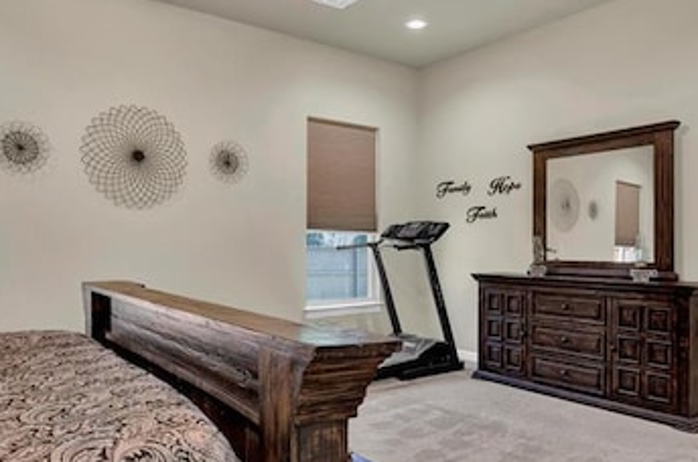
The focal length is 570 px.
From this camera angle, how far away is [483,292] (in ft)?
16.5

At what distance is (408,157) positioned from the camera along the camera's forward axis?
612 cm

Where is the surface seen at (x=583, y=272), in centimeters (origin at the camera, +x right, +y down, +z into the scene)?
(191, 34, 462)

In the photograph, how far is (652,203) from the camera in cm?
426

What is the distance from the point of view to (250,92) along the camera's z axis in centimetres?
495

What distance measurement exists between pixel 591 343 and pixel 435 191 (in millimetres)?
2389

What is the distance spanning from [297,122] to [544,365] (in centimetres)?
298

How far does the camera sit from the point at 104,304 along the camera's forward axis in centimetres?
277

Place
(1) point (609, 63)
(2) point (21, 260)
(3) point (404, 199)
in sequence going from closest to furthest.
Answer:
(2) point (21, 260) → (1) point (609, 63) → (3) point (404, 199)

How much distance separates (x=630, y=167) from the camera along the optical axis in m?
4.42

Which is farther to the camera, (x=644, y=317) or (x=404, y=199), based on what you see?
(x=404, y=199)

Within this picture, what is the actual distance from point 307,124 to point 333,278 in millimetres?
1518

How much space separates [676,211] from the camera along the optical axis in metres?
4.18

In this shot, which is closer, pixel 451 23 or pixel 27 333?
pixel 27 333

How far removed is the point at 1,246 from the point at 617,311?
426 centimetres

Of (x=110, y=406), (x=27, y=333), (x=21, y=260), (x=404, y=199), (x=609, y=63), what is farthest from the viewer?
(x=404, y=199)

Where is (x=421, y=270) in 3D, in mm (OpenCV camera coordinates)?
(776, 427, 6133)

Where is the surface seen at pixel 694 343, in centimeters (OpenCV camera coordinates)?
(227, 74, 373)

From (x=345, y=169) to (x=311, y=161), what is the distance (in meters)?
0.42

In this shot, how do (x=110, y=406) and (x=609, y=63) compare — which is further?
(x=609, y=63)

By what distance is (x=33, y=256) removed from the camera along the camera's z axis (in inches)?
154

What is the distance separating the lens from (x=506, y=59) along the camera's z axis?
17.5ft

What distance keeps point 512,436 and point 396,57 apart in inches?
153
